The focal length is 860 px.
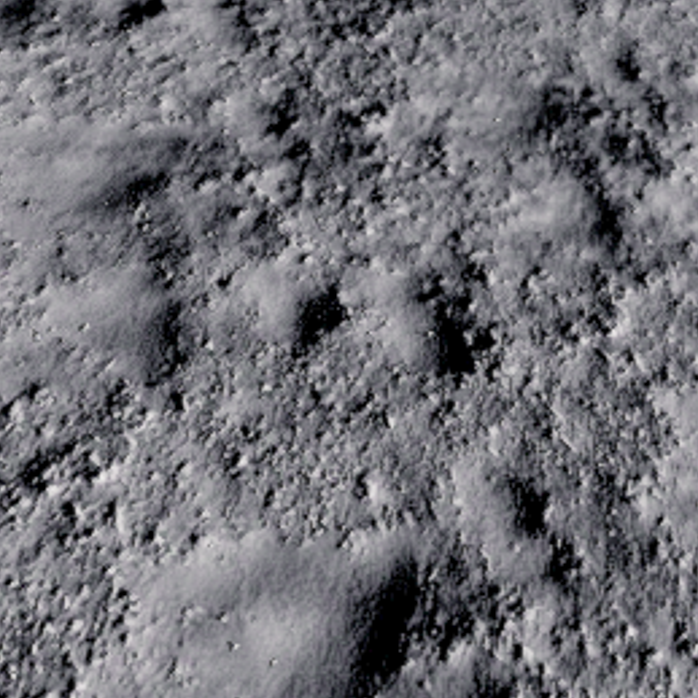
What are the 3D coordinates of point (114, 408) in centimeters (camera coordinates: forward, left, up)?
(554, 156, -39)

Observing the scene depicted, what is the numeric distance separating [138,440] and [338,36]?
5.25 meters

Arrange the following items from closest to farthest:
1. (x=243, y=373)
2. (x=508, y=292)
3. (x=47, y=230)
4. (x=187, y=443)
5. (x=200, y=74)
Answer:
1. (x=187, y=443)
2. (x=243, y=373)
3. (x=47, y=230)
4. (x=508, y=292)
5. (x=200, y=74)

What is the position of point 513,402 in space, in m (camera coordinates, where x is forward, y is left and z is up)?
(6.32, -1.15, -0.40)

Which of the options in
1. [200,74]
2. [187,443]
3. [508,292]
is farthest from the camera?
[200,74]

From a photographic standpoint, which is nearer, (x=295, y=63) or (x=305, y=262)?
(x=305, y=262)

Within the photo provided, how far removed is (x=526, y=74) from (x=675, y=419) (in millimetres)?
4281

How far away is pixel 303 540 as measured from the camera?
5.25 m

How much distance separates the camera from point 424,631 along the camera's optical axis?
199 inches

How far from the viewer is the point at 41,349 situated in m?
5.70

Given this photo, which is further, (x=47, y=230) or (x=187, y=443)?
(x=47, y=230)

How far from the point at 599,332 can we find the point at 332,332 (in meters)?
2.17

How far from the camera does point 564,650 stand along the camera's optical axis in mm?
5192

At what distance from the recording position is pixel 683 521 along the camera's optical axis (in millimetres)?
5989

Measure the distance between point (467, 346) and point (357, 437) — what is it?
4.20 ft

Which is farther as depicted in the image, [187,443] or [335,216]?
[335,216]

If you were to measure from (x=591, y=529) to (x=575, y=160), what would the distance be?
3970mm

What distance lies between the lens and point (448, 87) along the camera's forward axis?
28.6 feet

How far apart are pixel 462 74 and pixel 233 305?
13.4 ft

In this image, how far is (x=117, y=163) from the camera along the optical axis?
701 centimetres

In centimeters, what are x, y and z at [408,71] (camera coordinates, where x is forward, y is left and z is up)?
(874, -55, 275)

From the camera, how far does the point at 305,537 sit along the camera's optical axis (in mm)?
5265

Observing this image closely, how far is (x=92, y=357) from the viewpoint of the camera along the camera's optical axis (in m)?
5.75
